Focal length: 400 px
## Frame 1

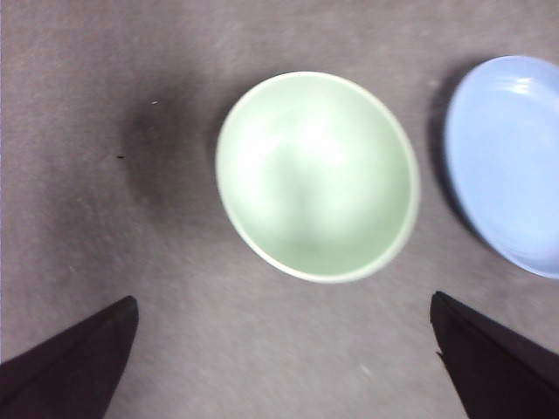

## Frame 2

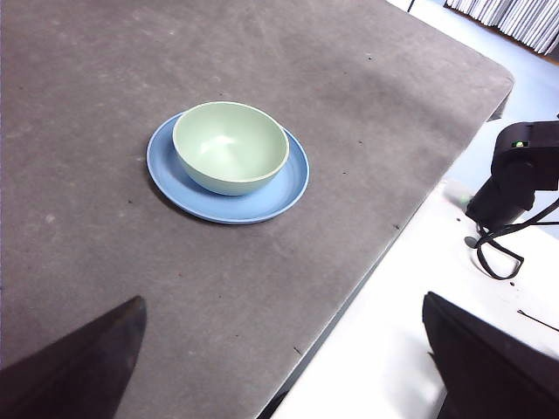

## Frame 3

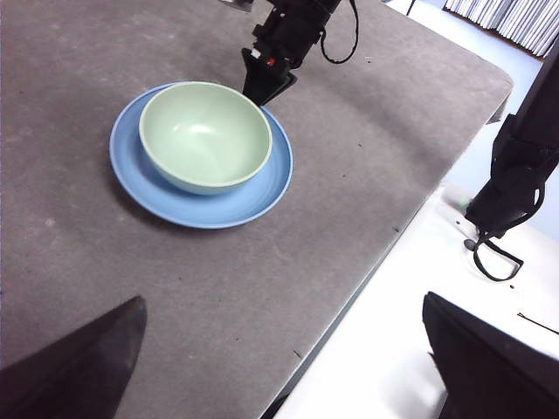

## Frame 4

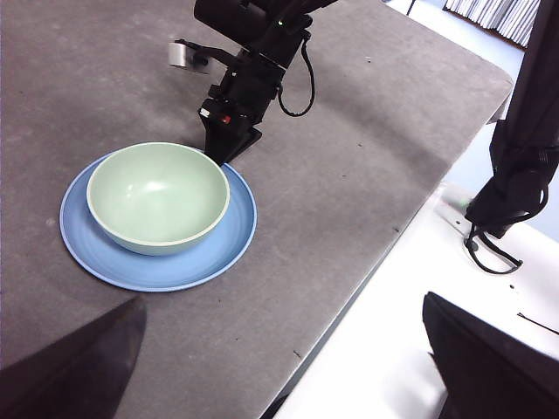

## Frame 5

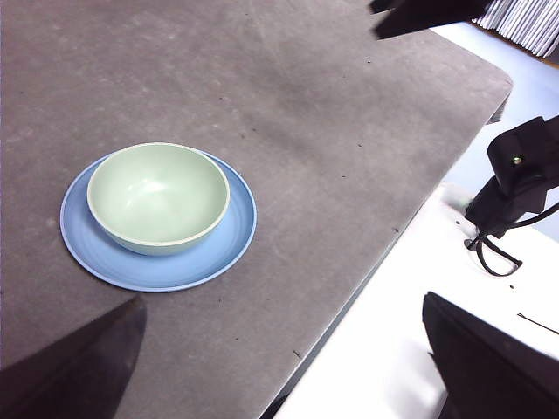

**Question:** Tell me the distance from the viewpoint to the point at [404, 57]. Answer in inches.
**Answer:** 32.8

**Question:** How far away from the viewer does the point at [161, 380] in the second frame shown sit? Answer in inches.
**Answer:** 13.5

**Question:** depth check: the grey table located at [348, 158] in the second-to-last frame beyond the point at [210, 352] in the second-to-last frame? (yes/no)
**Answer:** yes

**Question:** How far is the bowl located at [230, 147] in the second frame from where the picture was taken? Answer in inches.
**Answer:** 20.8

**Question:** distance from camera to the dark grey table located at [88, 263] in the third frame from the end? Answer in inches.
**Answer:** 15.6

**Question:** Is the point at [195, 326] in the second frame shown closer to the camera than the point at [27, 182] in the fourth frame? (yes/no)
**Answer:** yes

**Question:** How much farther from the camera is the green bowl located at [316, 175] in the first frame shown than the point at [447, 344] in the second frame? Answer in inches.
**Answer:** 8.1

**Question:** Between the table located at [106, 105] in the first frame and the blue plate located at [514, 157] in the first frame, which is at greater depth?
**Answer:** blue plate

